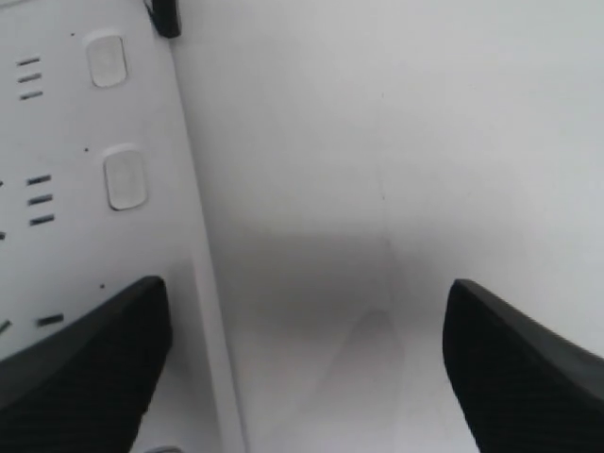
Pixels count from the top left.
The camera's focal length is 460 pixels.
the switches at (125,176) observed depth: 5.4 in
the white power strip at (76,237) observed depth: 5.2 in
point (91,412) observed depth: 3.2 in
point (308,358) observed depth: 5.6 in
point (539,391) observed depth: 3.1 in
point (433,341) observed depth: 5.6 in
